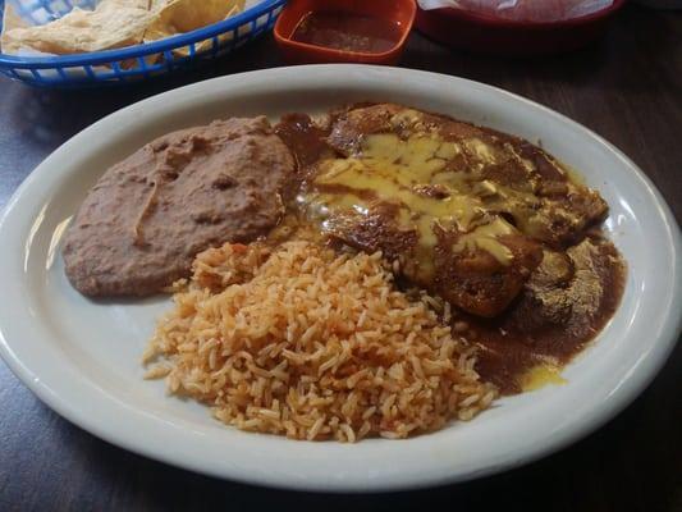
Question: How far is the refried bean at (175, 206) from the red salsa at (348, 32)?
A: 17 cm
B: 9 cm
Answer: A

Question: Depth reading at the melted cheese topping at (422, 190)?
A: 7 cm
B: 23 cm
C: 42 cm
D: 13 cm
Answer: C

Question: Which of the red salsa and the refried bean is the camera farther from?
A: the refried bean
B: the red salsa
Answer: B

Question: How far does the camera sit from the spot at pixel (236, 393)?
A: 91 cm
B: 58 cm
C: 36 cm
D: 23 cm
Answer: C

